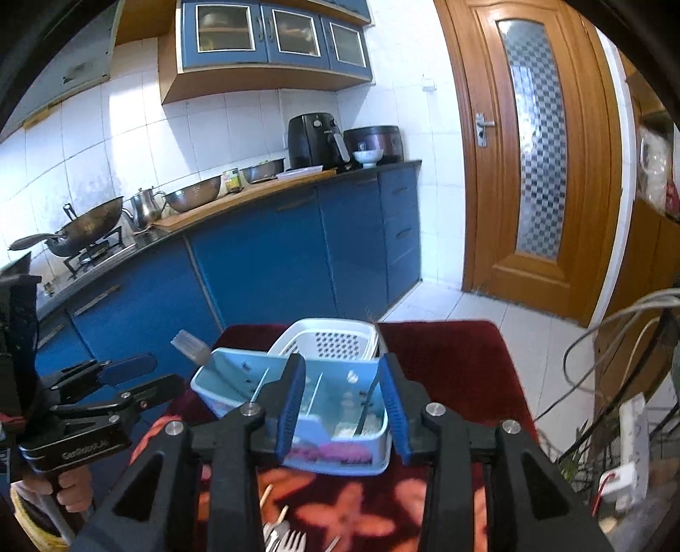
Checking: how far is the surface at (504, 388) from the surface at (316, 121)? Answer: 1175 millimeters.
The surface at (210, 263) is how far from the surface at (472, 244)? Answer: 1323 millimeters.
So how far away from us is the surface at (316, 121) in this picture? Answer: 971 millimeters.
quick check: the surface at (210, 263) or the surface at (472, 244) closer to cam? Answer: The surface at (210, 263).
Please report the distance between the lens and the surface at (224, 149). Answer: 1001 millimeters.
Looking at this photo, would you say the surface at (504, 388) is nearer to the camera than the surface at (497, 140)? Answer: Yes.
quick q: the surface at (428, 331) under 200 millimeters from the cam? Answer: No.
